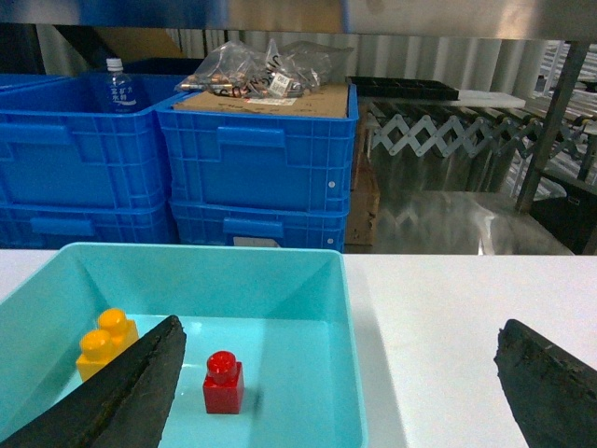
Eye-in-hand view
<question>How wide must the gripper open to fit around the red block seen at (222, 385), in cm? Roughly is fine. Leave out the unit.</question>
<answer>4</answer>
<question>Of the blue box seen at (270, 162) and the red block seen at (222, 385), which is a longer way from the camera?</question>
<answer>blue box</answer>
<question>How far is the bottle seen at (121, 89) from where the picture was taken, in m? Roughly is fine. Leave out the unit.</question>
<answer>0.85</answer>
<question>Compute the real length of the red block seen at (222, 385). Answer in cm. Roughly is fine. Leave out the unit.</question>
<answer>6</answer>
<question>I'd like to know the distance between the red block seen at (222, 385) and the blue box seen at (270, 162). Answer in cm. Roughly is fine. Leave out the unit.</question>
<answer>37</answer>
